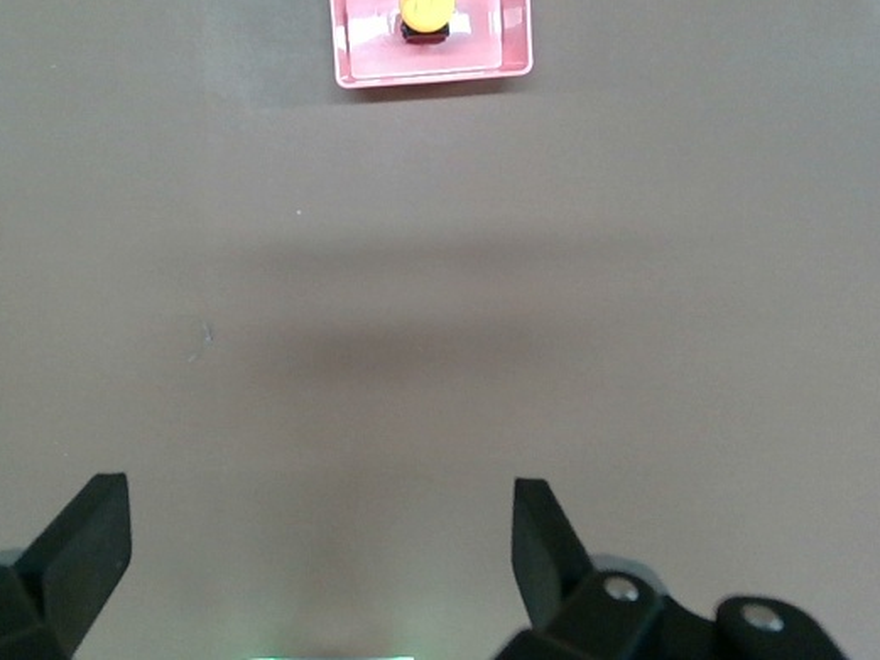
In the image, to point at the yellow button seen at 428,2, up or down for the end effector?
=> Up
Looking at the image, how far left or right of the fingertips is the yellow button seen at 428,2 in cm?
=> Right by 5.4 centimetres
Depth estimate for the yellow button seen at 428,2, please. (Unit: cm)
=> 45.4 centimetres
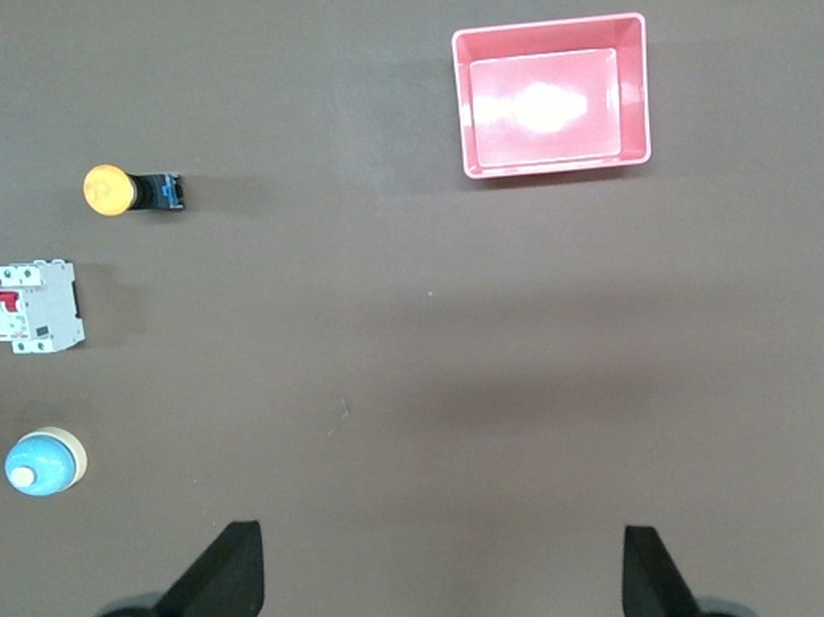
In the image, to point at the yellow button seen at 110,192, up or down for the end effector?
=> Up
Looking at the image, how far left or right of the fingertips is the yellow button seen at 110,192 in cm?
=> Left by 28.0 centimetres
Depth estimate for the pink tray seen at 551,92, please. (Unit: cm)
=> 52.5 centimetres
